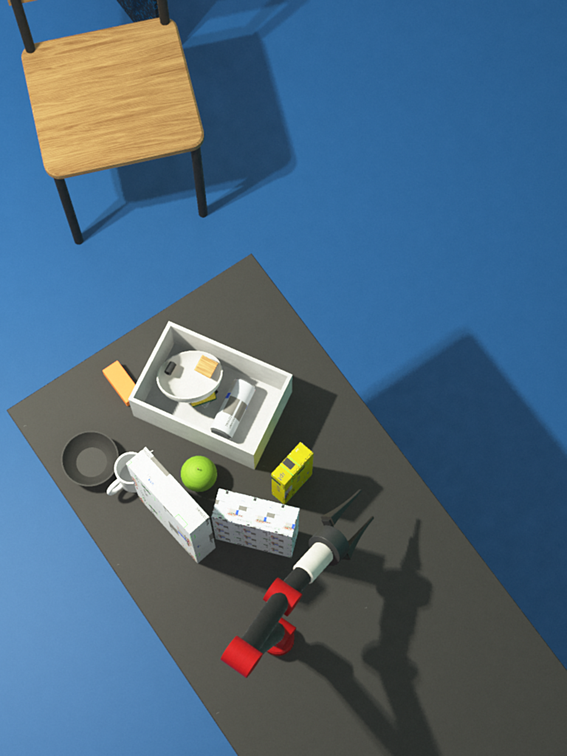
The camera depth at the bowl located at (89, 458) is 10.4 ft.
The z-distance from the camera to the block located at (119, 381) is 10.5 ft.
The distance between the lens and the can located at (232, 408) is 10.3 ft.
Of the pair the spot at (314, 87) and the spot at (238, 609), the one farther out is the spot at (314, 87).
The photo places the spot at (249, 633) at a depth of 8.7 ft.
